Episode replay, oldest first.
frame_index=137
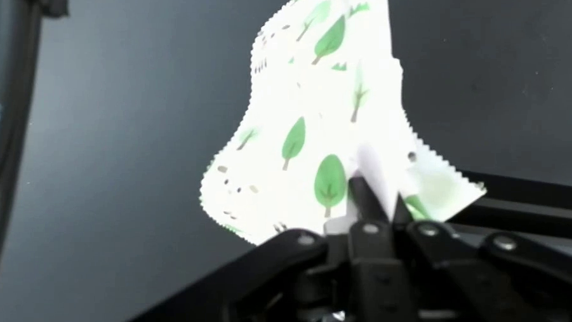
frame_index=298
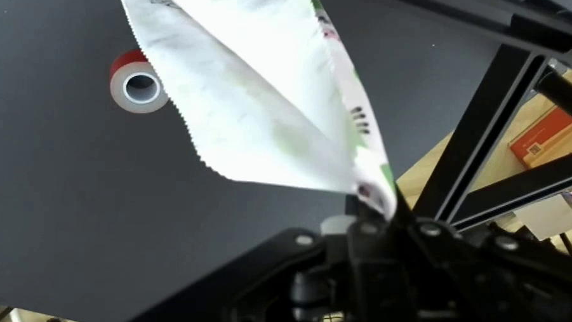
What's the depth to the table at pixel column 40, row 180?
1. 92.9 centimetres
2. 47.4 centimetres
2. 47.4 centimetres

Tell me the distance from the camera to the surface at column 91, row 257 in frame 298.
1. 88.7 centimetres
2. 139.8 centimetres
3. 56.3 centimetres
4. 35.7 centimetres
3. 56.3 centimetres

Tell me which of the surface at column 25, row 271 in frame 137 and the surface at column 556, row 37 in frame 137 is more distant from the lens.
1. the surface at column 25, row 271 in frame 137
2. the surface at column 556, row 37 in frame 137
1. the surface at column 25, row 271 in frame 137

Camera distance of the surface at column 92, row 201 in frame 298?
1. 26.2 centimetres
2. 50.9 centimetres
2. 50.9 centimetres

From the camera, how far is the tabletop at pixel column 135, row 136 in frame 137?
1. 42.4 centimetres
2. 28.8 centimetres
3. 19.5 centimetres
1. 42.4 centimetres

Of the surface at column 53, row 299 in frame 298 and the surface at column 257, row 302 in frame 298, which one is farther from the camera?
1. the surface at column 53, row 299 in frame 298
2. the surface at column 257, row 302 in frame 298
1. the surface at column 53, row 299 in frame 298

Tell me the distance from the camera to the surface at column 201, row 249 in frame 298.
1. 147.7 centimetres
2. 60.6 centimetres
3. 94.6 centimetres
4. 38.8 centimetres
2. 60.6 centimetres

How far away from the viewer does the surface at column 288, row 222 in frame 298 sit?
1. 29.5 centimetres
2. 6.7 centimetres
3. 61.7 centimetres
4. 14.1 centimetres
3. 61.7 centimetres

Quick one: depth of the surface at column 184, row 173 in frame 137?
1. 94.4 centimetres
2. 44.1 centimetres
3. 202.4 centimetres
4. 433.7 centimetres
2. 44.1 centimetres

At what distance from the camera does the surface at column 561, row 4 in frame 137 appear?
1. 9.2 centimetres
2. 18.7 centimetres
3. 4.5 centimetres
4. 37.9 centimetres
4. 37.9 centimetres

